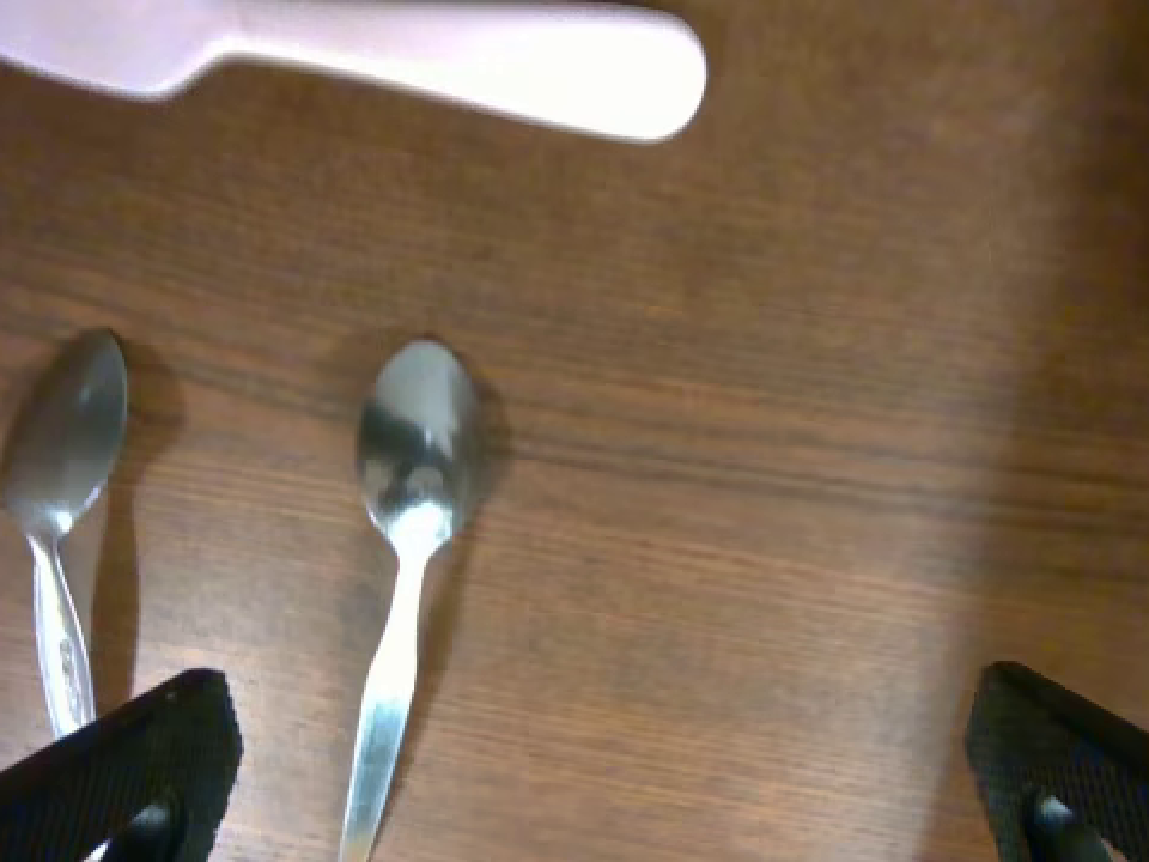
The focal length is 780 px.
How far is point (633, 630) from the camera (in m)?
0.18
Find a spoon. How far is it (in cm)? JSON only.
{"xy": [70, 420], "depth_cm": 16.2}
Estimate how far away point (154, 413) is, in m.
0.17
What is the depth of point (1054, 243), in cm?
15.5
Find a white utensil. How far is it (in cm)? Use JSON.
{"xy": [587, 68], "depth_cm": 15.2}
